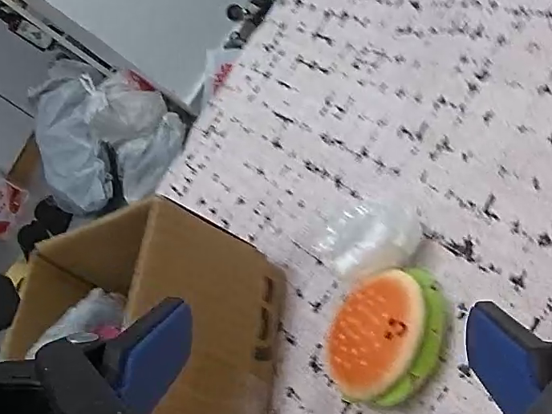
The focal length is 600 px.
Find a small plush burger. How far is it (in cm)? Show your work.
Pixel: (387, 336)
Opposite edges: (377, 408), (397, 268)
Apparent size = √((397 − 377)² + (408 − 268)²) = 141 px
Physical size ≈ 5.9 cm
Distance from the camera = focal length × physical size / apparent size = 600 × 5.9 / 141 = 25.1 cm
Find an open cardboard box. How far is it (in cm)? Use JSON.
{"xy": [213, 278], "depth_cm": 28.3}
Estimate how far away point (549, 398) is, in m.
0.075
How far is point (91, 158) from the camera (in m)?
1.456
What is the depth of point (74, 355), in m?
0.086
